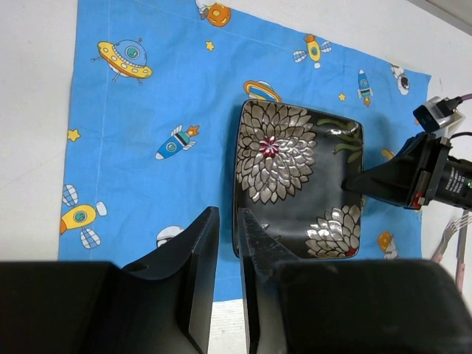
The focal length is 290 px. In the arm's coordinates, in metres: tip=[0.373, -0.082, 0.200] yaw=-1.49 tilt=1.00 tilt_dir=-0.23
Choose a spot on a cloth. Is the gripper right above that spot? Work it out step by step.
Cloth: pixel (167, 71)
Going straight down, the gripper lands at: (161, 202)
Offset right in the image ~ 0.005 m
Offset up in the image ~ 0.144 m
Image right, in the arm's axes = (cos(yaw), sin(yaw)) = (cos(-1.49), sin(-1.49)) = (0.081, -0.997)
Image up, in the arm's axes = (-sin(yaw), cos(yaw)) = (0.997, 0.081)
Move = offset right * image right + offset up * image up = 0.005 * (0.081, -0.997) + 0.144 * (0.997, 0.081) = (0.144, 0.007) m
New position = tip + move = (0.373, -0.082) + (0.144, 0.007) = (0.517, -0.075) m
Distance to move = sqrt(0.144**2 + 0.007**2) = 0.144 m
Lined up (within 0.02 m)? 0.144 >= 0.02, so no
